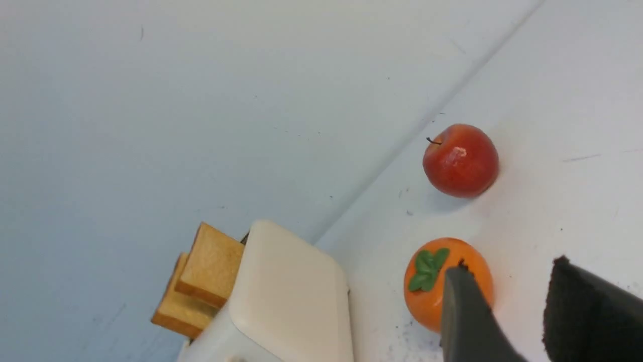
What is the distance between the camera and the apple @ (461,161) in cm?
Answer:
48.4
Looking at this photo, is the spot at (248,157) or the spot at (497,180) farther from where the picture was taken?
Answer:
spot at (248,157)
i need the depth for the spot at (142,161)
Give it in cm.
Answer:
83.5
